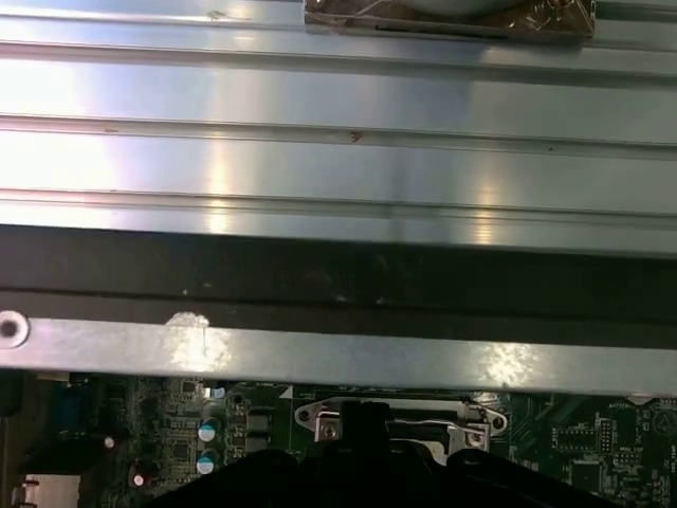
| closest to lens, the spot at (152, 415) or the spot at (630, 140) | The spot at (152, 415). |
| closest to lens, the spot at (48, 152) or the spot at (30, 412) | The spot at (30, 412). |
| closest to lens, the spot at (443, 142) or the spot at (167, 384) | The spot at (167, 384). |
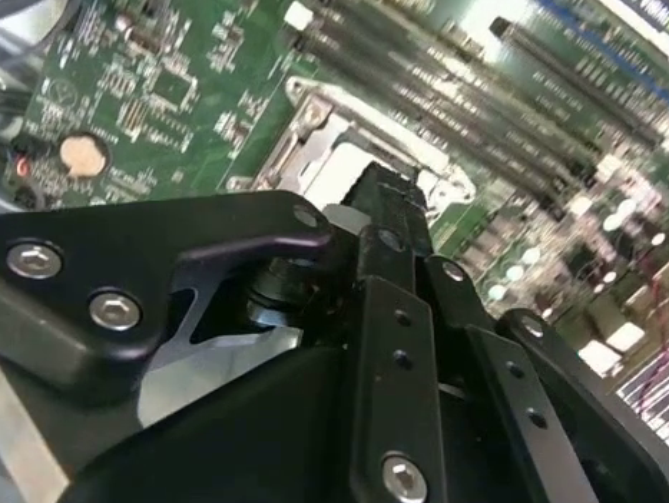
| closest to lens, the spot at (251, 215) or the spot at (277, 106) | The spot at (251, 215). |
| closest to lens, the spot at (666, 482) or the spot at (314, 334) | The spot at (666, 482). |
